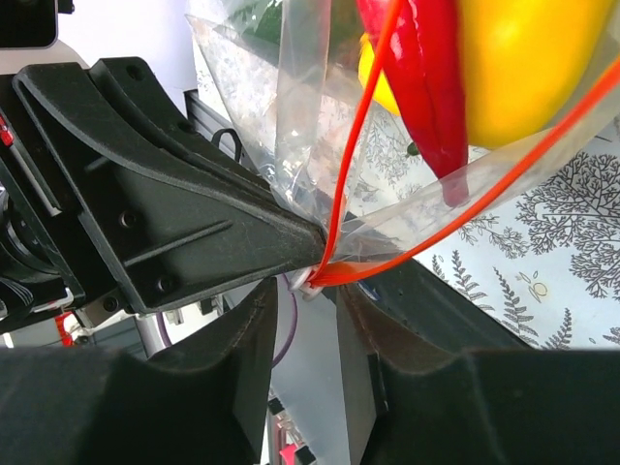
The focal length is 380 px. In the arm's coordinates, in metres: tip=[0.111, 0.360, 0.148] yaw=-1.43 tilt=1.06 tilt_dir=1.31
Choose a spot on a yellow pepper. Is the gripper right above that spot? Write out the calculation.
Yellow pepper: pixel (526, 53)
Where the gripper would land: (511, 209)
Gap right in the picture ~ 0.038 m
Gap up in the picture ~ 0.083 m
Picture right, in the arm's axes = (cos(yaw), sin(yaw)) = (cos(-1.43), sin(-1.43)) = (0.140, -0.990)
Picture up, in the arm's axes = (-sin(yaw), cos(yaw)) = (0.990, 0.140)
Move = gap right * picture right + gap up * picture up = 0.038 * (0.140, -0.990) + 0.083 * (0.990, 0.140) = (0.087, -0.026) m
Target = tip + move = (0.111, 0.360) + (0.087, -0.026) = (0.198, 0.334) m
Length of the move = sqrt(0.087**2 + (-0.026)**2) = 0.091 m
Lined up (within 0.02 m)? 0.091 >= 0.02, so no
